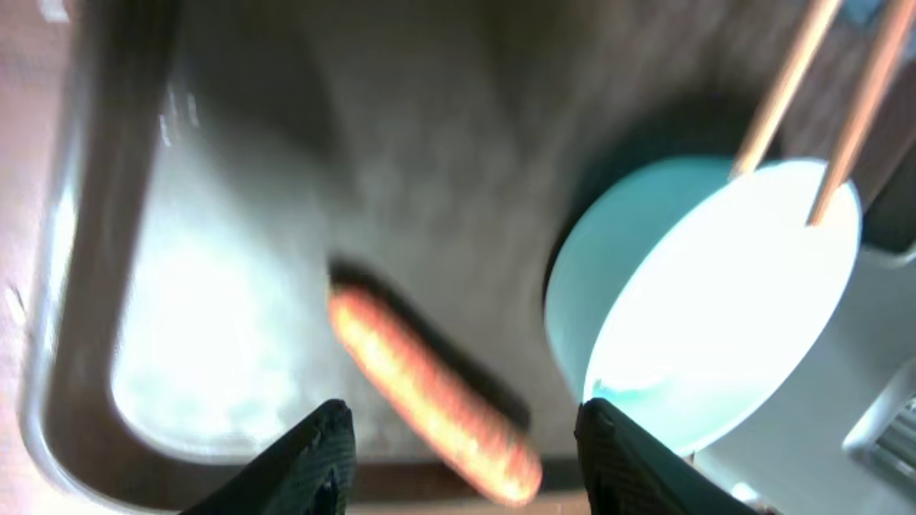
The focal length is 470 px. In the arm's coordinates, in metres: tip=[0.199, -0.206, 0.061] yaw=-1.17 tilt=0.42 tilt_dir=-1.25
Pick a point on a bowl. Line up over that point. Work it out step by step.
Bowl: pixel (714, 299)
Spot straight below the gripper: (372, 271)
Error right in the picture: about 0.147 m
Error up in the picture: about -0.036 m
Picture right, in the arm's axes = (cos(yaw), sin(yaw)) = (cos(-1.17), sin(-1.17)) = (0.390, -0.921)
Picture up, in the arm's axes = (-sin(yaw), cos(yaw)) = (0.921, 0.390)
Move = error right * picture right + error up * picture up = 0.147 * (0.390, -0.921) + (-0.036) * (0.921, 0.390) = (0.024, -0.149) m
Goal = tip + move = (0.199, -0.206) + (0.024, -0.149) = (0.223, -0.355) m
Length of the move = sqrt(0.024^2 + (-0.149)^2) = 0.151 m
Lined up to begin with (within 0.02 m)? 0.151 >= 0.02, so no
